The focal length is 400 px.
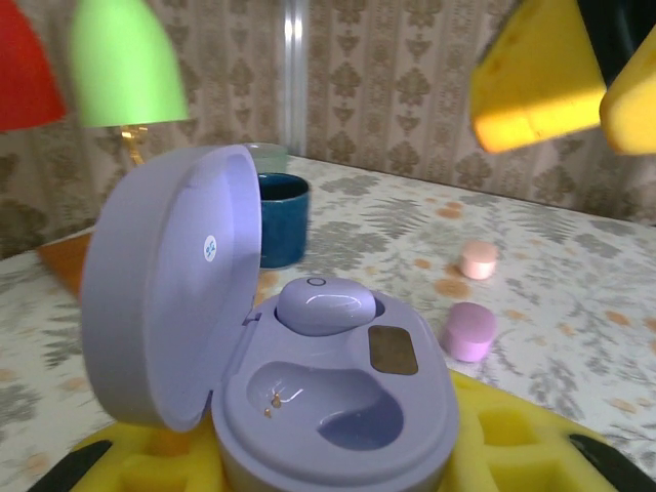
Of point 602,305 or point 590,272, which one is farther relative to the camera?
point 590,272

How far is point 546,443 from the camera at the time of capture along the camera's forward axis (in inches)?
2.35

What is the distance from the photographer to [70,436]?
0.26 metres

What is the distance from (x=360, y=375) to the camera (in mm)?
67

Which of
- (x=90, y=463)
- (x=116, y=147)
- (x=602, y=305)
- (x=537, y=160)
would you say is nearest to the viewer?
(x=90, y=463)

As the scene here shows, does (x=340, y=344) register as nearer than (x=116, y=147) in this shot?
Yes

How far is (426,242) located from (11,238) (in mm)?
499

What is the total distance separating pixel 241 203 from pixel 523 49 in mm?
114

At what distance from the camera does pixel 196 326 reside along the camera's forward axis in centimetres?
7.2

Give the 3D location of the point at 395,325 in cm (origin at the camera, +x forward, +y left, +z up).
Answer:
(8.2, -1.3, -1.6)

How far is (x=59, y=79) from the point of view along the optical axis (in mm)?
458

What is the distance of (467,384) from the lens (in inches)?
3.01

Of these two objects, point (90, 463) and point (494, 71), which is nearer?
point (90, 463)

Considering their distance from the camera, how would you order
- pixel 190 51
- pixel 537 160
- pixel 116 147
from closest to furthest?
pixel 116 147 < pixel 190 51 < pixel 537 160

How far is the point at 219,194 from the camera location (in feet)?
0.27

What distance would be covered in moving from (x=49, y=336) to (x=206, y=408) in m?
0.35

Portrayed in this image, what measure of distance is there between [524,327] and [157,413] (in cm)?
39.3

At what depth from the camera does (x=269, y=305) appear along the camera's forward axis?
0.09 m

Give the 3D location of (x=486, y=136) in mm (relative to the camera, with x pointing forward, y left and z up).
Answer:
(140, -54, 39)

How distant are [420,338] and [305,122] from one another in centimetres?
86.4

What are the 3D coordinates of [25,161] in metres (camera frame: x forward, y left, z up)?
(0.447, 0.347, 0.096)

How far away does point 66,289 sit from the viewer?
0.39m

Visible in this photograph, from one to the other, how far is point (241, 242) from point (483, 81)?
0.11 m
